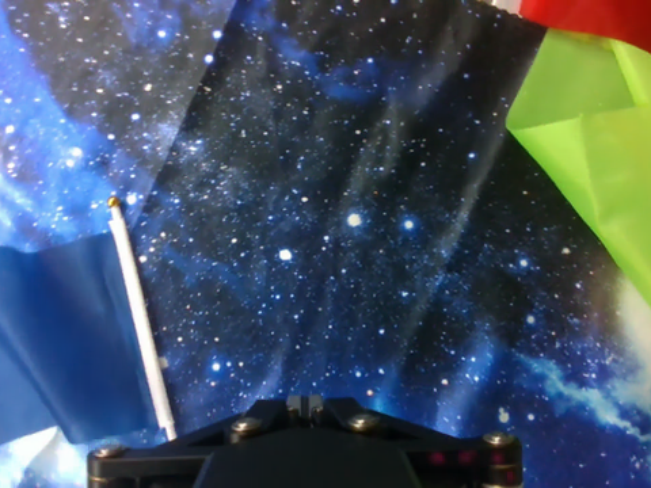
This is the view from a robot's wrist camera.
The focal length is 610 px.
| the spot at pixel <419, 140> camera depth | 423mm |
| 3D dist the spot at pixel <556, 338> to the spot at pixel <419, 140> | 162mm |
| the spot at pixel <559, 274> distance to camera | 417mm |
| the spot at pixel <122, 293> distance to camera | 426mm |
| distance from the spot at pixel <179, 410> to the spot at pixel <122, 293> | 90mm |
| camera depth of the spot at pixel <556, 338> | 416mm |
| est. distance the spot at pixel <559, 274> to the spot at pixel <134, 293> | 290mm |
